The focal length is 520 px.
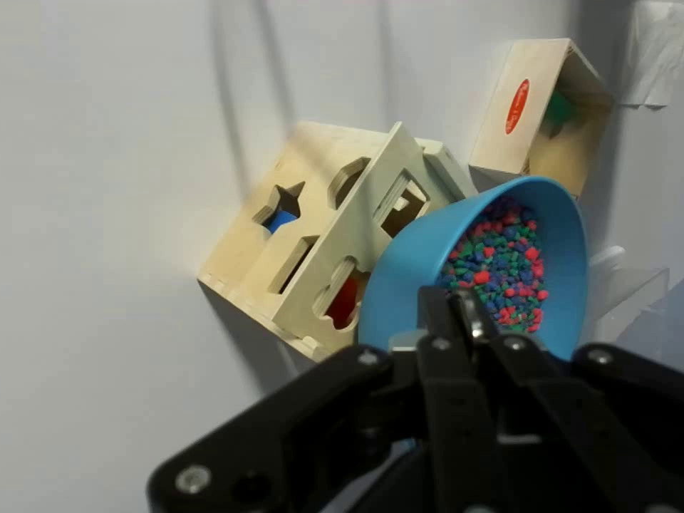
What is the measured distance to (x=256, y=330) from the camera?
41.2 cm

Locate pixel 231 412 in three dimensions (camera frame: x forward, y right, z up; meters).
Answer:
(0.419, -0.088, -0.124)

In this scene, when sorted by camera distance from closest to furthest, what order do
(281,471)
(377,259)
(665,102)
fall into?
1. (281,471)
2. (377,259)
3. (665,102)

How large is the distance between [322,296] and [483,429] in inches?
7.85

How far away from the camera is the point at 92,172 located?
1.019 ft

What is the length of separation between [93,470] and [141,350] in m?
0.089

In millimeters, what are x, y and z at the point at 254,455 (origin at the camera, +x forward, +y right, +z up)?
(90, -15, -34)

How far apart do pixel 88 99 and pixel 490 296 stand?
0.831 ft

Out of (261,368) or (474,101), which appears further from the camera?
(474,101)

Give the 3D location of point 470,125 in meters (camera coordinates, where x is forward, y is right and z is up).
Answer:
(0.510, 0.126, 0.129)

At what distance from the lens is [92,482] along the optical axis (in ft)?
1.186

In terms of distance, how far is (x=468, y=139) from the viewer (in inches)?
20.25

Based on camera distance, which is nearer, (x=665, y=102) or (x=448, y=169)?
(x=448, y=169)

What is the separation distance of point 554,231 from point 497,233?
0.052 metres

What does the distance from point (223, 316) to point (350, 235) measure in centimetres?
15.5

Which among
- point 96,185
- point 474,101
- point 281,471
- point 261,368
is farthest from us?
point 474,101

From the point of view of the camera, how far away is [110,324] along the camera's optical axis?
13.41 inches

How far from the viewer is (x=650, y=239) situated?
2.905 ft

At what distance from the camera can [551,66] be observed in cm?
48.1

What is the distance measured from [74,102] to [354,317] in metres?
0.197

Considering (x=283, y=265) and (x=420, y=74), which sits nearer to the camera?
(x=283, y=265)

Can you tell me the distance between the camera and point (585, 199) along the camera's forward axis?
2.298 ft

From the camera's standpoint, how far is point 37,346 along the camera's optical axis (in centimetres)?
31.7
